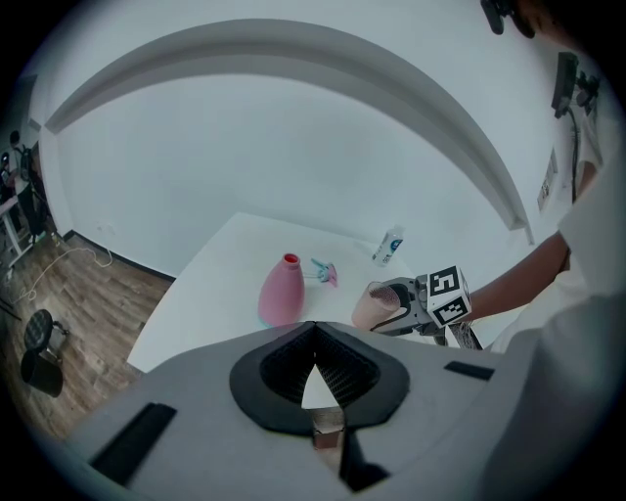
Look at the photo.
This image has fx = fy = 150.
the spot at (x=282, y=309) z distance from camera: 23.4 centimeters
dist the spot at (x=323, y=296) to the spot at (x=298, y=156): 52.9 centimeters
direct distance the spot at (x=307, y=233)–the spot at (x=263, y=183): 28.8 centimeters
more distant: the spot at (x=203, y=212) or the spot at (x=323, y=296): The spot at (x=203, y=212)
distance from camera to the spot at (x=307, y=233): 61.3 centimeters
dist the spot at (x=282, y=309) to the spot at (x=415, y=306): 24.3 centimeters
